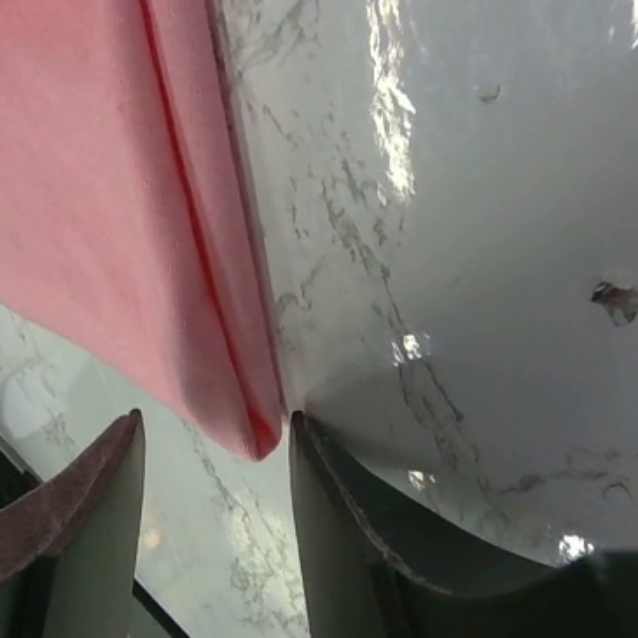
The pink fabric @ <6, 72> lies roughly 3.5 in from the fingertips.
